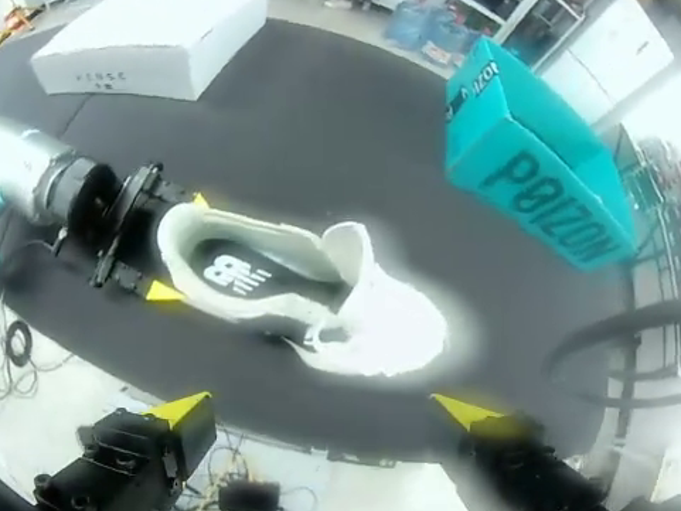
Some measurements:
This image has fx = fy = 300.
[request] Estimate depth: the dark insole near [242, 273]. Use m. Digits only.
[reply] 0.27
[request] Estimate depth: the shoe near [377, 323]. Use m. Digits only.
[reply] 0.26
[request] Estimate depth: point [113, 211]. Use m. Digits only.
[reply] 0.23
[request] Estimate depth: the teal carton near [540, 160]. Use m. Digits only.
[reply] 0.33
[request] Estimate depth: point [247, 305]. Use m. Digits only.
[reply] 0.23
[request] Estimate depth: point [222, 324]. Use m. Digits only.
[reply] 0.28
